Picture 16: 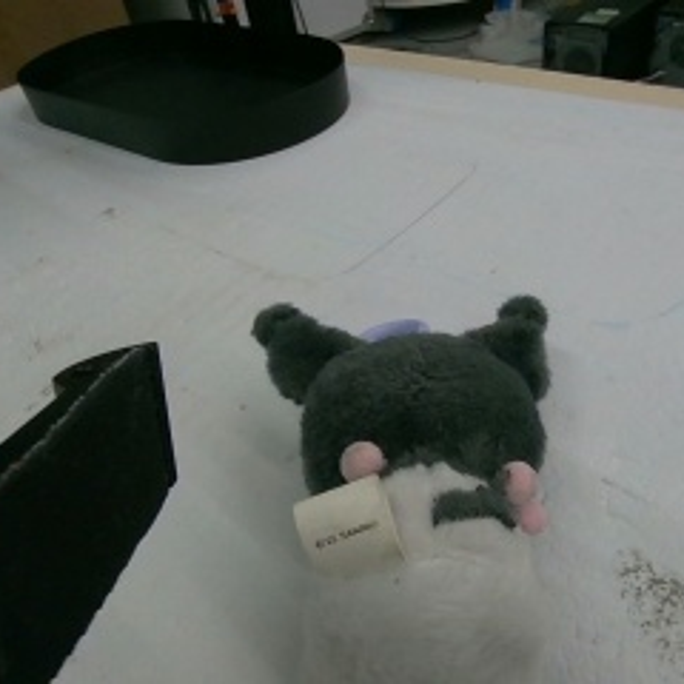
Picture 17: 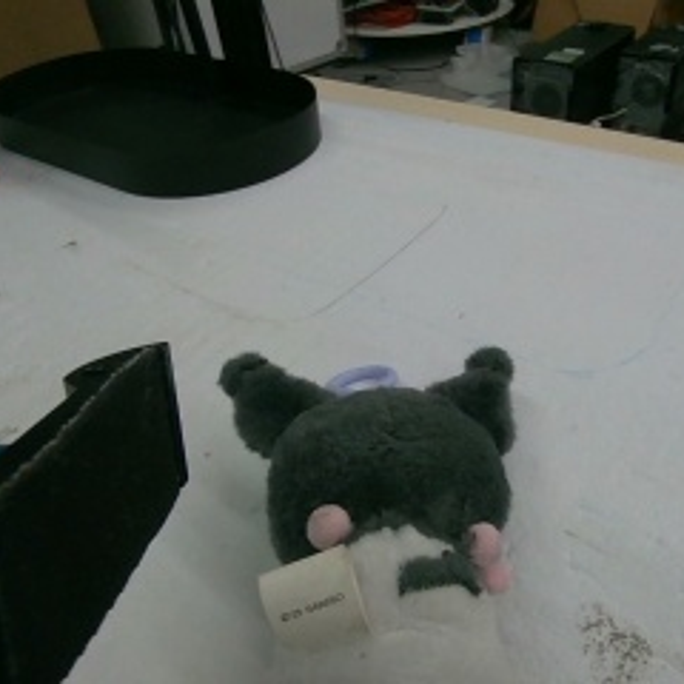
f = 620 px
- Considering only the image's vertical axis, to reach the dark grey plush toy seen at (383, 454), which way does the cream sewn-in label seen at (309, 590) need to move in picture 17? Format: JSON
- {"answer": "up"}
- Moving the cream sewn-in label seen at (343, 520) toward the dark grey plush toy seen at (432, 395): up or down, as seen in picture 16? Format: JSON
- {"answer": "up"}
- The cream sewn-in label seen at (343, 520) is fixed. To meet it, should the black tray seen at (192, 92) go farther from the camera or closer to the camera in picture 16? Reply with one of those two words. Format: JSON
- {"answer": "closer"}
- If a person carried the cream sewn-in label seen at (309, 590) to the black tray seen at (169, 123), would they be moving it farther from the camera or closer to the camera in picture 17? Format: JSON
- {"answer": "farther"}
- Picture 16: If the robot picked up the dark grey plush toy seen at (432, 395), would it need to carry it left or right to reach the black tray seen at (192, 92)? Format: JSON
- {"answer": "left"}
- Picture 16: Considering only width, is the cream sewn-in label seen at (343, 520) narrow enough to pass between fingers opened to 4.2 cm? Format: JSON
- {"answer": true}
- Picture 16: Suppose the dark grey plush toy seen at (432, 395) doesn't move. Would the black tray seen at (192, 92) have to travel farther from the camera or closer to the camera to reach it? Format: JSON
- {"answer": "closer"}
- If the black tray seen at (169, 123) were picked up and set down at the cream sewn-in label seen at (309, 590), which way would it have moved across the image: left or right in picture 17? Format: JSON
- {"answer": "right"}
